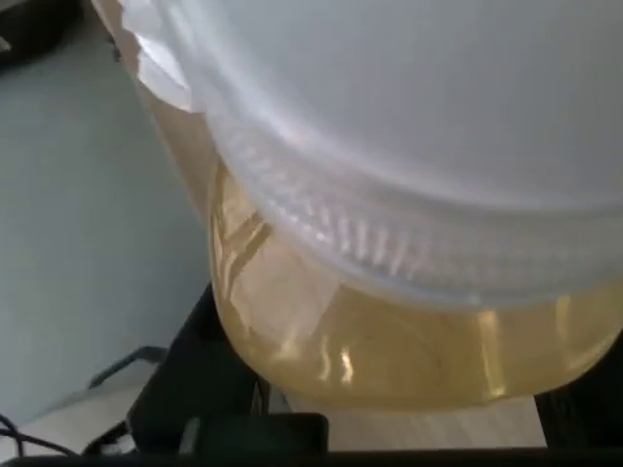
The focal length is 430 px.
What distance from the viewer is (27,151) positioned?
162.9 cm

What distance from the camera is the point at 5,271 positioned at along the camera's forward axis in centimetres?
136.7

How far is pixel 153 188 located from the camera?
1495 millimetres

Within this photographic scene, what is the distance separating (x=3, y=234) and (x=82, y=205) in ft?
0.796

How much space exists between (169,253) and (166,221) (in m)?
0.132

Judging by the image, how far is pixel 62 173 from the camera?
156.6 centimetres

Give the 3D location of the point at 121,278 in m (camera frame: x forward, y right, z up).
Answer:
(1.331, -0.567, -0.135)

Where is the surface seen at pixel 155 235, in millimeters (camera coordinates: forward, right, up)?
(1382, -486, -6)

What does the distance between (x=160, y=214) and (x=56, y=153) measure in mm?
533

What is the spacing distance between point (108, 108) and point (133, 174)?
38.1 centimetres

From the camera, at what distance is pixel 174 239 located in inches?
54.21

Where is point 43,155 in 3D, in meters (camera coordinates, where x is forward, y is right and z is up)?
(1.615, -0.962, 0.284)

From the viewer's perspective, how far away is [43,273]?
1.350 meters

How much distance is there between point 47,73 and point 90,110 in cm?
31.5

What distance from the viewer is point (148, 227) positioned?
139.9 centimetres

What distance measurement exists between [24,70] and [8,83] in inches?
3.45

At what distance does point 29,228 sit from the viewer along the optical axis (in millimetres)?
1448

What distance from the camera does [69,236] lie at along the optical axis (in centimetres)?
142.4
